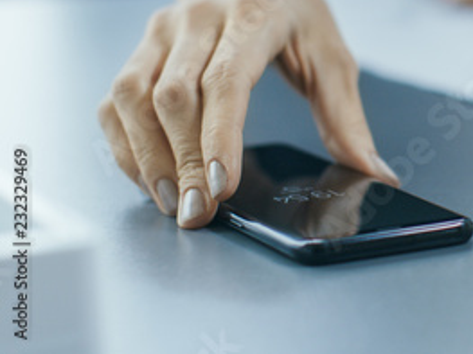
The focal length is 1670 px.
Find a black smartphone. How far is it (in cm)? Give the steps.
Pixel: (331, 211)
Endpoints: (236, 193), (470, 236)
Size in the image = sqrt((470 - 236)^2 + (236 - 193)^2) = 238 px
Physical size: about 9.5 cm
Distance = focal length * physical size / size in the image = 1670 * 9.5 / 238 = 66.7 cm
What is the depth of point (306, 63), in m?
0.793
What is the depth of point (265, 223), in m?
0.656
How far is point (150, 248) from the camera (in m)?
0.656
